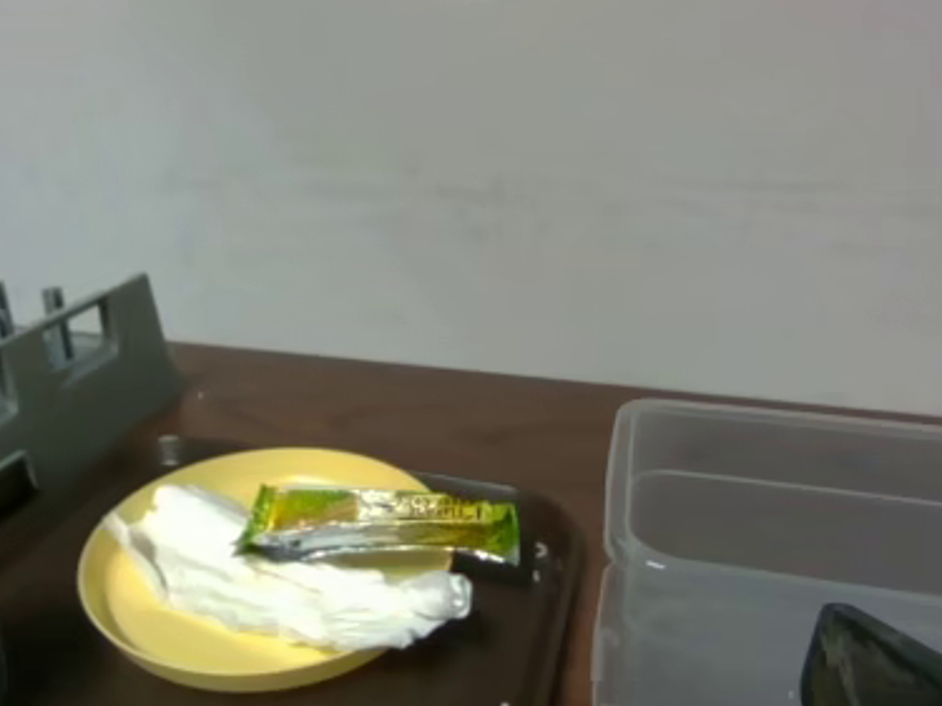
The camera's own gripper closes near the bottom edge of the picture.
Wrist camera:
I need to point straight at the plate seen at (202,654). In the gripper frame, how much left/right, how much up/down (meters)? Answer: You'd move 0.09 meters left and 0.19 meters down.
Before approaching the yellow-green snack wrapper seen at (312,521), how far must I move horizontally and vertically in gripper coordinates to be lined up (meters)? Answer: Move 0.04 meters left and 0.16 meters down.
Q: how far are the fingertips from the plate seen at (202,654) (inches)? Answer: Around 12 inches, I'd say.
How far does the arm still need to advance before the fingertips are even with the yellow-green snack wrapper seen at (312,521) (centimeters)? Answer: Around 26 centimeters to go.
